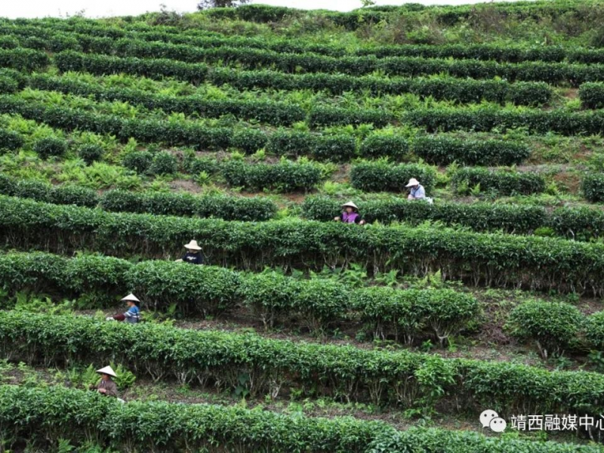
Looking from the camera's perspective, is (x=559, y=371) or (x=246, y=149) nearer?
(x=559, y=371)

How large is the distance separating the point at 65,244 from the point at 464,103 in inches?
567

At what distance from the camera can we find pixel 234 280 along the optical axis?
564 inches

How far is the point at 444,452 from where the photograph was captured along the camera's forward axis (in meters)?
9.80

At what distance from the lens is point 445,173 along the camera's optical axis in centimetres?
1990

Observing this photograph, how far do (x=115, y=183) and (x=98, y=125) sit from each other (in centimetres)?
394

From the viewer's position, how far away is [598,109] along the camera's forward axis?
23.1 metres

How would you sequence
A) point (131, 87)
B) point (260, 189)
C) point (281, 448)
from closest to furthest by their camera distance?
point (281, 448) < point (260, 189) < point (131, 87)

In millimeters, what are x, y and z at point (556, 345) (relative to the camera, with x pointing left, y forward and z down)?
(-4577, 12769, 2142)

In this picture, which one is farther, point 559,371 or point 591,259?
point 591,259

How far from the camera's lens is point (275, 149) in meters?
21.4

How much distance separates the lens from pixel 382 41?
1226 inches

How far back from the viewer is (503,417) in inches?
446

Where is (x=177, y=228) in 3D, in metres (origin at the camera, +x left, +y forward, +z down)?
(2.84, 16.11, 0.04)

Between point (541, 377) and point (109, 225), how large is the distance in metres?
10.1

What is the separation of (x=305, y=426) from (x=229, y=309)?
465cm

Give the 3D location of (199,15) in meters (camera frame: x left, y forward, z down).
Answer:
(5.25, 36.16, -10.83)

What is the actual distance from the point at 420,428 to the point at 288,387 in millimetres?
2790

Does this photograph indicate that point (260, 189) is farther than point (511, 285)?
Yes

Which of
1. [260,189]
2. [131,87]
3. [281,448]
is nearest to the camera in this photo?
[281,448]

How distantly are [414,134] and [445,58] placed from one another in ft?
23.8

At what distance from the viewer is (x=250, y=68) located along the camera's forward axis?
28339 millimetres

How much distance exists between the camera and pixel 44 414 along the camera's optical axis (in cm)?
1102
